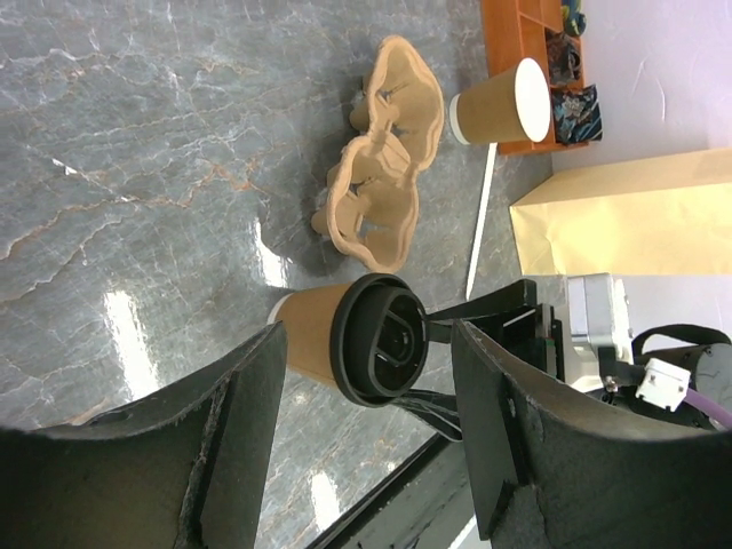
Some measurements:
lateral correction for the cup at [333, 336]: left by 2 cm
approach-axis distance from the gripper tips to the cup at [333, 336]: 6 cm
